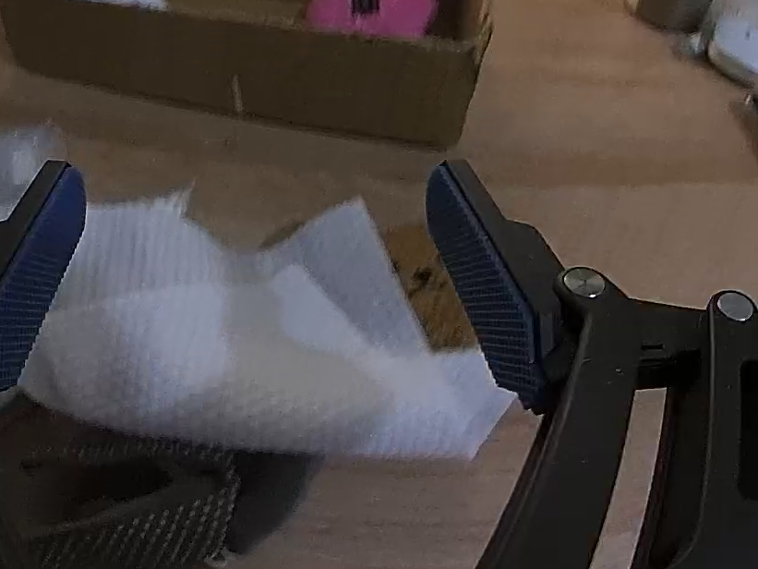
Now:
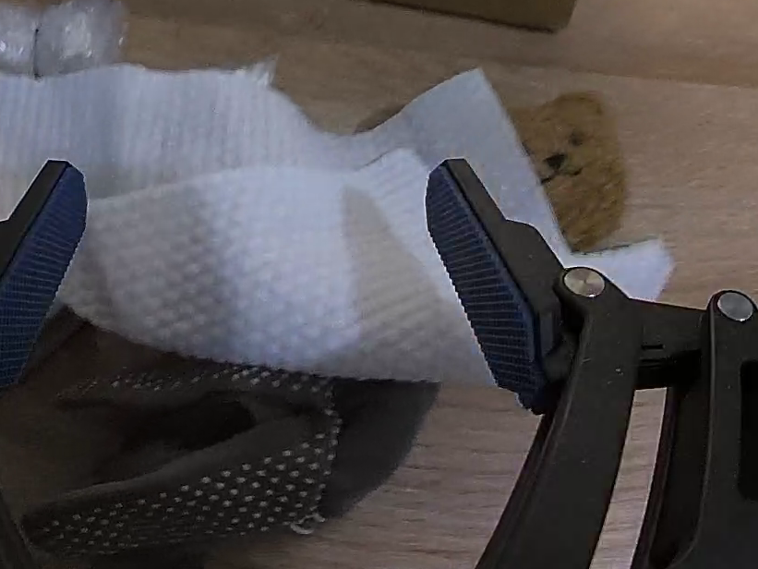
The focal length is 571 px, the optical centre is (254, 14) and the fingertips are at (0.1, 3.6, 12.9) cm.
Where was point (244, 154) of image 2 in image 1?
[160, 277]
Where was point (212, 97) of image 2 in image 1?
[133, 230]
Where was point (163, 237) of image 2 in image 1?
[96, 341]
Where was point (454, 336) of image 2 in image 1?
[336, 417]
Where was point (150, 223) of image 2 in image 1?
[85, 331]
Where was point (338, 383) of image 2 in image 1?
[235, 454]
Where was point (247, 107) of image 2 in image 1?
[162, 238]
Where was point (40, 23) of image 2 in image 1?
out of view
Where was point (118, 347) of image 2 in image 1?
[65, 424]
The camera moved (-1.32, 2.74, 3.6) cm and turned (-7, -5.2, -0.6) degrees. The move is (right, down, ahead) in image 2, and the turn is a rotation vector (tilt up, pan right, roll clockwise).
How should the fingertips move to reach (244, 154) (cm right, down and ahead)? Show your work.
In image 1: (160, 277)
Lens distortion: too large to triangulate
Depth ~ 15.1 cm
Right of the camera = (x - centre x) * depth / focal length = (244 - 254) * 15.1 / 571 = -0.3 cm
Down from the camera = (y - centre y) * depth / focal length = (154 - 14) * 15.1 / 571 = 3.7 cm
From the fingertips = (right, down, depth) - fingertips = (-0.3, 3.7, 15.1) - (0.1, 3.6, 12.9) = (-0.4, 0.1, 2.2) cm
Between the fingers? no
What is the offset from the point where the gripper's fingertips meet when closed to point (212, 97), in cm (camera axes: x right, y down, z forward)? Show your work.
In image 1: (133, 230)
Lens distortion: too large to triangulate
Depth ~ 16.8 cm
Right of the camera = (x - centre x) * depth / focal length = (212 - 254) * 16.8 / 571 = -1.2 cm
Down from the camera = (y - centre y) * depth / focal length = (97 - 14) * 16.8 / 571 = 2.4 cm
From the fingertips = (right, down, depth) - fingertips = (-1.2, 2.4, 16.8) - (0.1, 3.6, 12.9) = (-1.3, -1.2, 3.9) cm
Between the fingers? no
